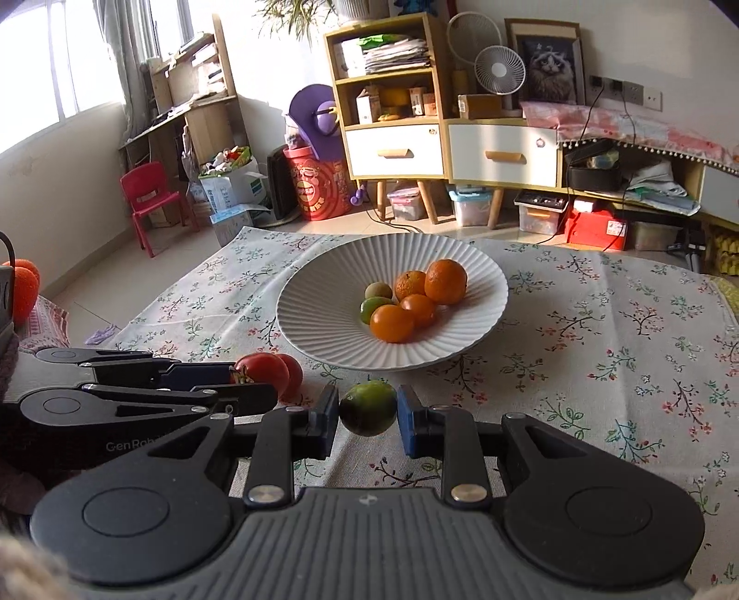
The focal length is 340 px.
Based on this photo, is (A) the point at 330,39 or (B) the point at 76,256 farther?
(B) the point at 76,256

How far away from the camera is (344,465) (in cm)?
20.9

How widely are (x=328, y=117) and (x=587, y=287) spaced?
1153 millimetres

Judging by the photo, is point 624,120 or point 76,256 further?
point 76,256

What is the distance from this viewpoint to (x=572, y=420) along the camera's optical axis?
0.642 feet

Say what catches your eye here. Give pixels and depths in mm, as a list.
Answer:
- lime (368, 407): 130 mm

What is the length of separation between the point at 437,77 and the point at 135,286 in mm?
1465

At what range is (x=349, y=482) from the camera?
19.8 centimetres

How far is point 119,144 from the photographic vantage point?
1.69 meters

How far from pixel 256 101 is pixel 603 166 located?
1.56 metres

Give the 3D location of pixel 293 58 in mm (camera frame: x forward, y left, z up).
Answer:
(1180, 319, 1124)

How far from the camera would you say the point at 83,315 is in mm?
1189

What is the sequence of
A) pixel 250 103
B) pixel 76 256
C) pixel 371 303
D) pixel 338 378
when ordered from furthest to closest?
pixel 76 256 > pixel 250 103 > pixel 371 303 > pixel 338 378

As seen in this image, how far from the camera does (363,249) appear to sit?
0.37 metres

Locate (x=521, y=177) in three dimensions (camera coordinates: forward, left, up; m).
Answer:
(0.942, -0.486, 0.427)

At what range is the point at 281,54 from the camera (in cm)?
119.3

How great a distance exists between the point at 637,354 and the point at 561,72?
3.769 ft

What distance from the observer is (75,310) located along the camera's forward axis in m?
1.26
